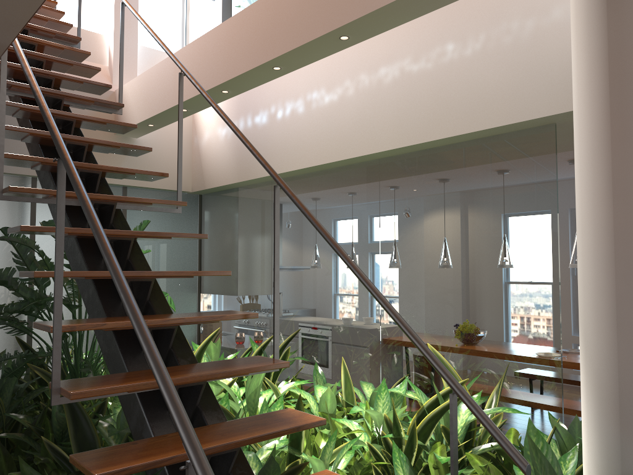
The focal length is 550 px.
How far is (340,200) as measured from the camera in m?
3.95

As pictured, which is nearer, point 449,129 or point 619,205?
point 619,205

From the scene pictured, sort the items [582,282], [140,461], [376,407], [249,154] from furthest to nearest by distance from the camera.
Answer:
[249,154], [376,407], [582,282], [140,461]

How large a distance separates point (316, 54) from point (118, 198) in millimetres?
1351

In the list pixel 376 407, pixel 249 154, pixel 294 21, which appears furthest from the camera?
pixel 249 154

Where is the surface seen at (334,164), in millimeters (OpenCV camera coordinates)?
(126, -518, 3907)

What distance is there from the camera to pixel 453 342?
319cm

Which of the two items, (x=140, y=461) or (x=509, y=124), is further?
(x=509, y=124)

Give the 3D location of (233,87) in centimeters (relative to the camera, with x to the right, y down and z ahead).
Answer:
(-54, -98, 357)

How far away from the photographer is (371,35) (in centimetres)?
278

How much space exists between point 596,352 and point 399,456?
2.61 ft

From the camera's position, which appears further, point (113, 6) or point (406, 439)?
point (113, 6)

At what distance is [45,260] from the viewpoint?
3.47m

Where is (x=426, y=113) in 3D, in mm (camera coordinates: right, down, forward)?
(647, -726, 3213)

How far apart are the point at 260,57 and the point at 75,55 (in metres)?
1.46

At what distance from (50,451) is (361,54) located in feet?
9.42

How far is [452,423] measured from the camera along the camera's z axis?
1478 mm

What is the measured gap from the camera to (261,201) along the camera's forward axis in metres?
4.68

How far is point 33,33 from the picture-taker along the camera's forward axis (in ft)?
12.4

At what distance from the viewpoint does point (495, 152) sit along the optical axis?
3.03 m

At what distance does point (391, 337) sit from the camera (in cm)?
354

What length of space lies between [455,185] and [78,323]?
7.33ft

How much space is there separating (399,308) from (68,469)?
206cm
